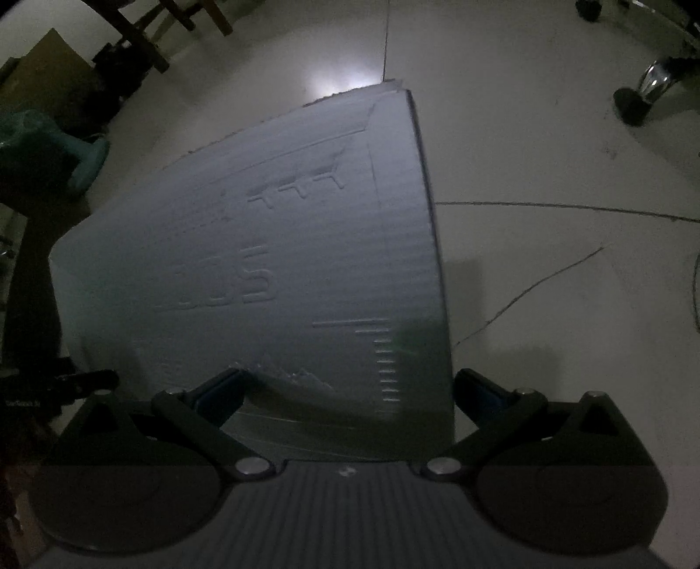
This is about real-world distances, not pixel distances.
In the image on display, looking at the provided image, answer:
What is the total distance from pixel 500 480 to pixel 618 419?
45mm

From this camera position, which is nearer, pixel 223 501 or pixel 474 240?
pixel 223 501

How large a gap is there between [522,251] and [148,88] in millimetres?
1181

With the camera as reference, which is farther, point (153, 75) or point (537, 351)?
point (153, 75)

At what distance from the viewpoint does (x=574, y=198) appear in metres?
0.266

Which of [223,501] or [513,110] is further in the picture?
[513,110]

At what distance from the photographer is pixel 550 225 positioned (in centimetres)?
27.7

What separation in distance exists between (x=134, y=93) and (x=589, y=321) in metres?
1.381

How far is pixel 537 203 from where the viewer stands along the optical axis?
0.285m

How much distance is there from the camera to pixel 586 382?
0.815 feet

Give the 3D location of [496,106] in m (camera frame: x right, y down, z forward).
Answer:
(0.165, -0.230, 0.306)

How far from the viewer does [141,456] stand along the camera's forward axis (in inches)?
2.05

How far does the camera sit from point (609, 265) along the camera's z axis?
247 mm

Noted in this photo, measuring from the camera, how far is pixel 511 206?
0.296 meters

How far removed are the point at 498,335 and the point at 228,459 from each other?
28.5 cm

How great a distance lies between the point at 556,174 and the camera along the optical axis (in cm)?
27.5

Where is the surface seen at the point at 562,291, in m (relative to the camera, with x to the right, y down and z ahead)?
(0.199, -0.010, 0.268)

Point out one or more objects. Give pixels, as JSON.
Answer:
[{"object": "brown carton", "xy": [39, 74]}, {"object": "board", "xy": [285, 262]}, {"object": "teal bag", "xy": [52, 148]}, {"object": "chrome caster", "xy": [647, 88]}]
